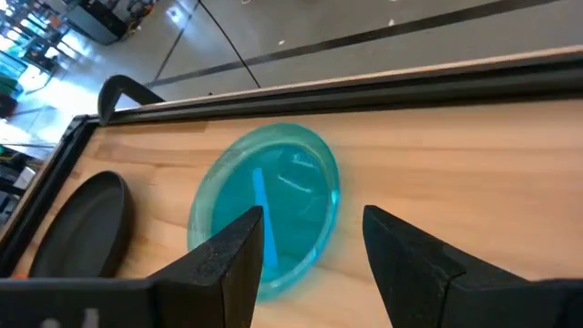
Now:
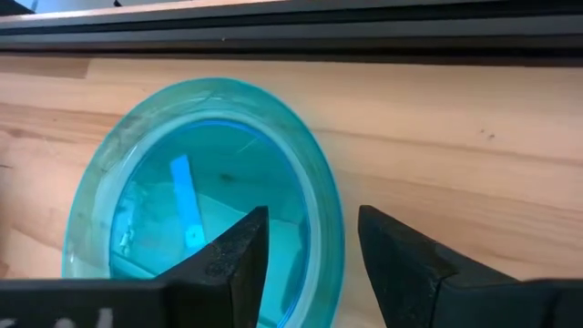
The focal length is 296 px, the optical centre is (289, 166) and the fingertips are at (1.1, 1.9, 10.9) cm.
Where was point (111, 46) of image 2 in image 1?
[217, 113]
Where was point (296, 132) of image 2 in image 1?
[321, 148]
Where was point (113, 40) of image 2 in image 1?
[216, 110]
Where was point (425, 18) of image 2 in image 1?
[384, 88]
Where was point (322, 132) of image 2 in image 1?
[335, 147]
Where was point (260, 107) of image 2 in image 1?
[303, 137]
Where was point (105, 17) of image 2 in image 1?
[207, 100]
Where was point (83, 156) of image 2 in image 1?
[200, 173]
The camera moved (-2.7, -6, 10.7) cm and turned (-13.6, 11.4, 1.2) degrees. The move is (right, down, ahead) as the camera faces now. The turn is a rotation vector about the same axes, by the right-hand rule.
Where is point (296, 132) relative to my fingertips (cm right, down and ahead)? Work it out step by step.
In image 1: (321, 148)
Lens distortion: small
Without the rotation = (321, 148) rotated by (13.6, -11.4, -1.2) degrees = (261, 75)
Disparity in y = 75 - 132 = -57 px
Pixels from centre = 75 - 166 = -91 px
Depth = (focal length * move down - pixels from centre * move ahead) / disparity = (296 * (-6) - (-91) * 10.7) / (-57) = (-1776 - (-973.7)) / (-57) = -802.3 / (-57) = 14.1 cm
Right of the camera = (x - centre x) * depth / focal length = (296 - 289) * 14.1 / 296 = 0.3 cm
Down from the camera = (y - centre y) * depth / focal length = (132 - 166) * 14.1 / 296 = -1.6 cm
Offset = (right, down, depth) - fingertips = (0.3, -1.6, 14.1) - (1.1, 1.9, 10.9) = (-0.8, -3.5, 3.2) cm
Between the fingers? no
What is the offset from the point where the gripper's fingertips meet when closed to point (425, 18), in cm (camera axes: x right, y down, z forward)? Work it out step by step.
In image 1: (384, 88)
Lens distortion: small
Without the rotation = (384, 88) rotated by (13.6, -11.4, -1.2) degrees = (325, 10)
Disparity in x = 325 - 425 = -100 px
Pixels from centre = 325 - 289 = 36 px
Depth = (focal length * move right - pixels from centre * move ahead) / disparity = (296 * (-2.7) - 36 * 10.7) / (-100) = (-799.2 - 385.2) / (-100) = -1184.4 / (-100) = 11.8 cm
Right of the camera = (x - centre x) * depth / focal length = (425 - 289) * 11.8 / 296 = 5.4 cm
Down from the camera = (y - centre y) * depth / focal length = (18 - 166) * 11.8 / 296 = -5.9 cm
Offset = (right, down, depth) - fingertips = (5.4, -5.9, 11.8) - (1.1, 1.9, 10.9) = (4.3, -7.8, 0.9) cm
Between the fingers? no
